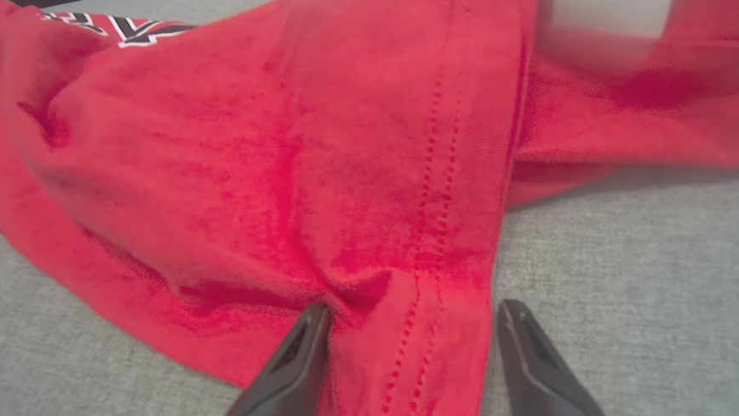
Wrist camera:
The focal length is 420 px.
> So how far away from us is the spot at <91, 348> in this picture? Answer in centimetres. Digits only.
11.0
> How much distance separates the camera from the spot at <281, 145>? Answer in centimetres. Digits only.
12.4
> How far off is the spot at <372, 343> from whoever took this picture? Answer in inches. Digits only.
3.3
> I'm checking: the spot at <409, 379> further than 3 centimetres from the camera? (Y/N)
Y
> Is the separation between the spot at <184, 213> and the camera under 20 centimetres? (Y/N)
Y
